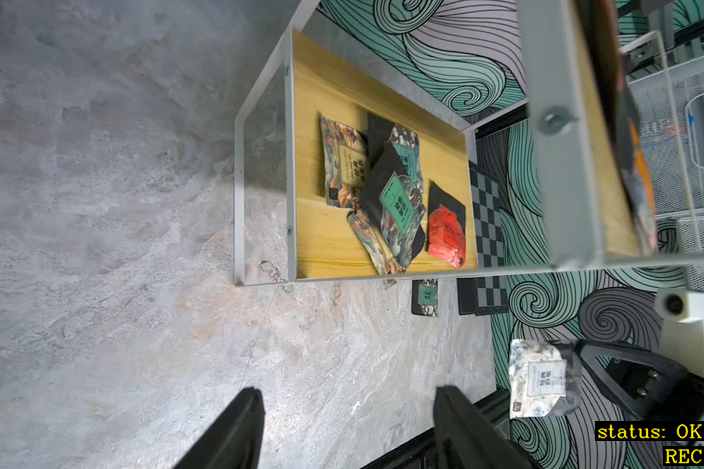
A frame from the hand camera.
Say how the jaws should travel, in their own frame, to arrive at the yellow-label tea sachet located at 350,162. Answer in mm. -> The three-part move needed to put the fingertips on the yellow-label tea sachet located at 350,162 is 1 mm to the right, 41 mm up and 187 mm forward.
